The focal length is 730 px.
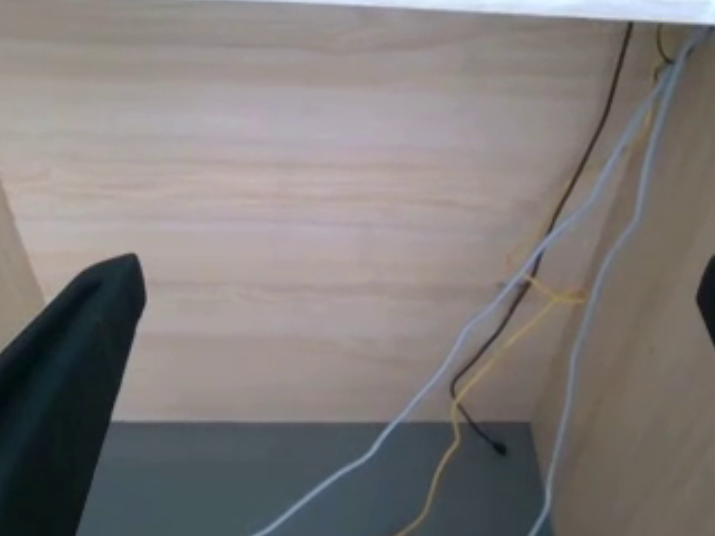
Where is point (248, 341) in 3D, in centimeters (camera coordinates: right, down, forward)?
(-15.6, 10.6, 103.8)

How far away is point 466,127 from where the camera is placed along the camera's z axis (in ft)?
2.655

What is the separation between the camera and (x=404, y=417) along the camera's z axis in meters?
1.161

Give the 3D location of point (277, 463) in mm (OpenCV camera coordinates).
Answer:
(-125, 301, 1112)

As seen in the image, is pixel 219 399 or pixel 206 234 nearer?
pixel 206 234

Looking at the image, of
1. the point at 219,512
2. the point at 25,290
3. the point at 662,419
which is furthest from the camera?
the point at 219,512

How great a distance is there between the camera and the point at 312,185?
0.860 meters

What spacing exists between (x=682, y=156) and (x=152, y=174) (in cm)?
56.2

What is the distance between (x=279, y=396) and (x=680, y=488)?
604mm

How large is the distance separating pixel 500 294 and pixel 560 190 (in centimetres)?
17.9

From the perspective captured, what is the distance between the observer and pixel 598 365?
919 mm

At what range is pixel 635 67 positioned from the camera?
752 mm

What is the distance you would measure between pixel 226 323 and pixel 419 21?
491 mm

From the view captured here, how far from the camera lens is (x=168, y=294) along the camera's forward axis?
971 millimetres

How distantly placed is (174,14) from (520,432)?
31.62 inches

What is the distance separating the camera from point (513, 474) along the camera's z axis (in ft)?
3.659

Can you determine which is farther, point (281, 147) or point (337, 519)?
point (337, 519)

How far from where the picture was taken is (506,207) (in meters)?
0.885

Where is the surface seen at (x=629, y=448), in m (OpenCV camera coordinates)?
(0.310, 0.209, 0.833)

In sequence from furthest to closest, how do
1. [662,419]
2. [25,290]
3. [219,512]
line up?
[219,512]
[25,290]
[662,419]

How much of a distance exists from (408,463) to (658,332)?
1.586 ft

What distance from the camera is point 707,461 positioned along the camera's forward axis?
0.678m
